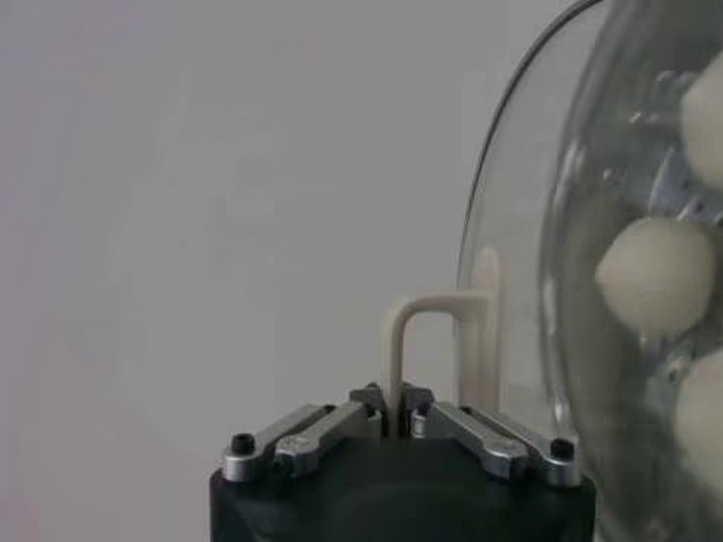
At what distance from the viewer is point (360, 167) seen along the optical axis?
1.701 feet

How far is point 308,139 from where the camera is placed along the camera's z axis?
0.521 m

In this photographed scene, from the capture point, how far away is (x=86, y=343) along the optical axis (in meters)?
0.522

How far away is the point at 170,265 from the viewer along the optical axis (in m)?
0.524

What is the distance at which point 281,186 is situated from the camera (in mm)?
521

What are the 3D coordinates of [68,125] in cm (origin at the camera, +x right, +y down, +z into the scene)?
(-31.6, -15.6, 52.4)

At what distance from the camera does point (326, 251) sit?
0.518 m

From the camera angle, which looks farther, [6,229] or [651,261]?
[6,229]

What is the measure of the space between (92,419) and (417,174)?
0.436 metres

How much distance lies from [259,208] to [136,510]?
350 millimetres

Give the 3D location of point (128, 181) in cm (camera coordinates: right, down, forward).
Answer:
(-25.1, -9.6, 52.6)

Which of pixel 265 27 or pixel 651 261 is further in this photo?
pixel 265 27

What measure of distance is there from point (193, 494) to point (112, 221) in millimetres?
305

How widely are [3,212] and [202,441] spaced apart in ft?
1.069

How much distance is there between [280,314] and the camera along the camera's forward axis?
51.9cm

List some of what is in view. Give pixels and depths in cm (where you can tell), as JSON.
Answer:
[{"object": "baozi", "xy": [656, 271], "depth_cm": 27.2}, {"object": "lid", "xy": [567, 361]}]

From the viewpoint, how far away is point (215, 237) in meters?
0.523
